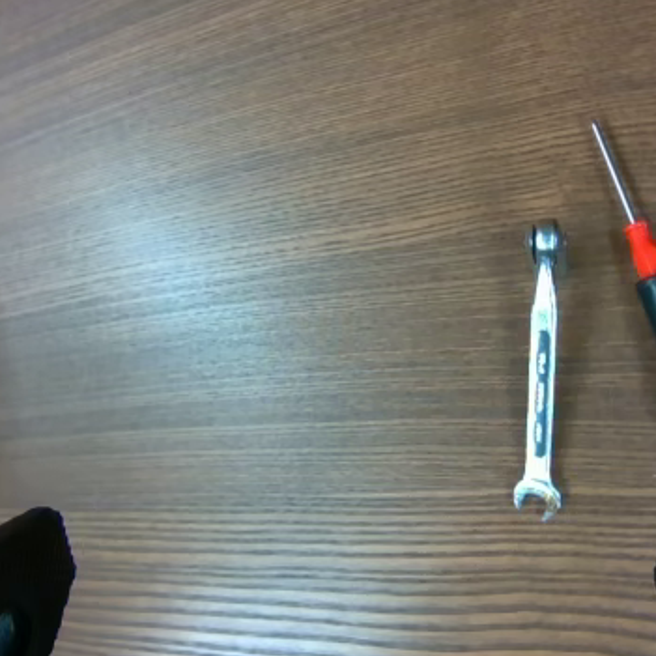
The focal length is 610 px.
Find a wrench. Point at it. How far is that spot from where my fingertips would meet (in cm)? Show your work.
Where the fingertips would meet: at (361, 542), depth ≈ 9.5 cm
Wrench: at (544, 240), depth ≈ 23.8 cm
Ahead = object depth - fingertip depth = 23.8 - 9.5 = 14.3 cm
Right of the fingertips ≈ 7.2 cm
Down from the fingertips ≈ -6.6 cm
Straight-line distance = √(ahead² + right² + down²) = √(14.3² + 7.2² + (-6.6)²) = 17.3 cm
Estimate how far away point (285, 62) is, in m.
0.32
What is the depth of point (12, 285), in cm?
38.0
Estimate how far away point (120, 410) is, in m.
0.35
